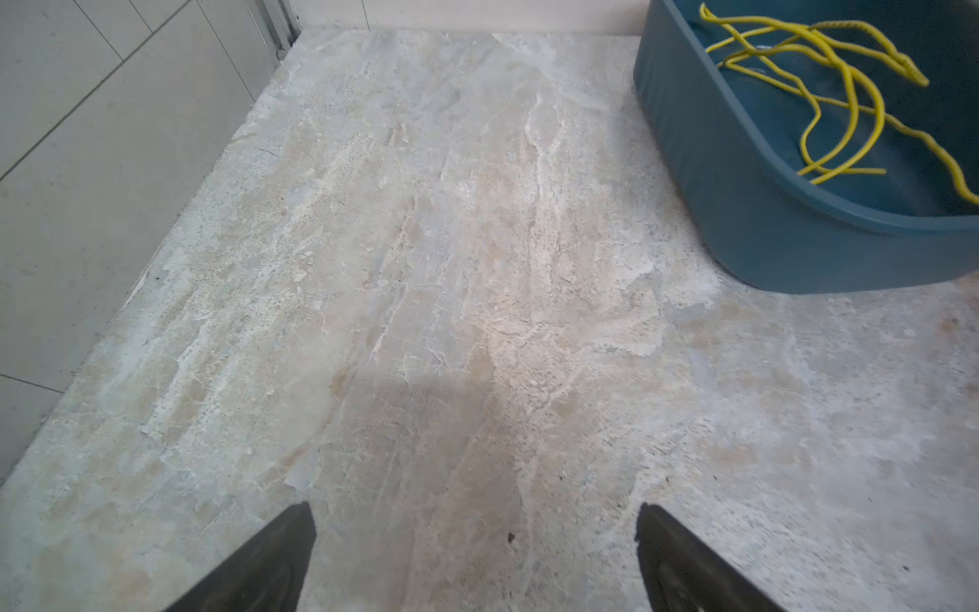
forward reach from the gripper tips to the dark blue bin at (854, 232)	3 in.
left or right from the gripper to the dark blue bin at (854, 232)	Right.
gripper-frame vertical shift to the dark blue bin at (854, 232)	2 in up.
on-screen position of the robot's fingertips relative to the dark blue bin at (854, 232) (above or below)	Below.
